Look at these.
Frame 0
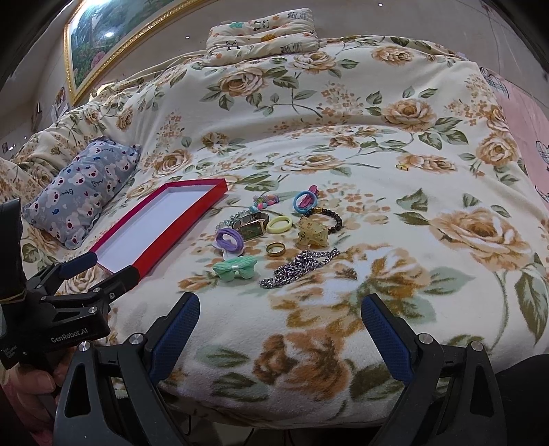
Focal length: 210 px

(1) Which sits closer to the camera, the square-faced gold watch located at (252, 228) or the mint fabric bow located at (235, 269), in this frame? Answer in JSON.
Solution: {"value": "mint fabric bow"}
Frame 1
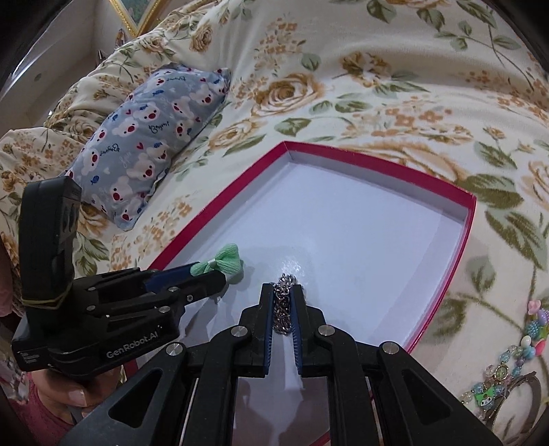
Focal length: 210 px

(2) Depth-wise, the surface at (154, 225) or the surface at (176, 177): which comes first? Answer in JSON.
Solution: {"value": "surface at (154, 225)"}
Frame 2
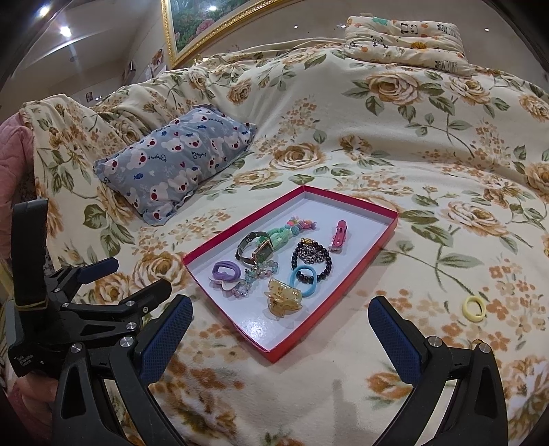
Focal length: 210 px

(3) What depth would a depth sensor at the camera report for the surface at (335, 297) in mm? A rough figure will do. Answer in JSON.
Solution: {"value_mm": 216}
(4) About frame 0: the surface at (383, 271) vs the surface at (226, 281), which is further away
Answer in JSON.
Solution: {"value": "surface at (226, 281)"}
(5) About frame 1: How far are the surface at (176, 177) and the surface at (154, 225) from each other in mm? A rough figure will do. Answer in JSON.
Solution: {"value_mm": 144}
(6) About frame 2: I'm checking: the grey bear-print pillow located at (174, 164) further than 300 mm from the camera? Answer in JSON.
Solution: {"value": true}
